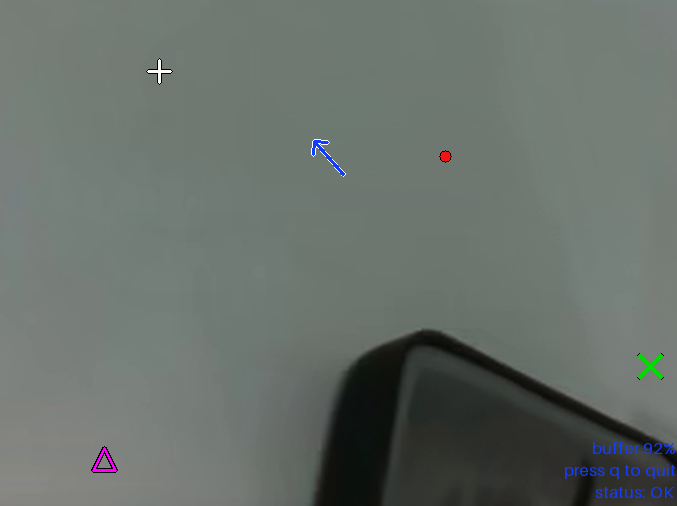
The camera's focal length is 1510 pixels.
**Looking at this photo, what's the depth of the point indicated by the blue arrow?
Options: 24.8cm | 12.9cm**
24.8cm

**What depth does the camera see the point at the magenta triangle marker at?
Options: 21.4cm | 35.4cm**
21.4cm

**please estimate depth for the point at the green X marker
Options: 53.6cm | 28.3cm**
28.3cm

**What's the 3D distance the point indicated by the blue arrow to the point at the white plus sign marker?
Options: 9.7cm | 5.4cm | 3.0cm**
3.0cm

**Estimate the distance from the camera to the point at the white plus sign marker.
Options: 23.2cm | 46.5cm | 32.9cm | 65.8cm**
23.2cm

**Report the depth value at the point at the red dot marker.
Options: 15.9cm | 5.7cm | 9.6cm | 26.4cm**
26.4cm

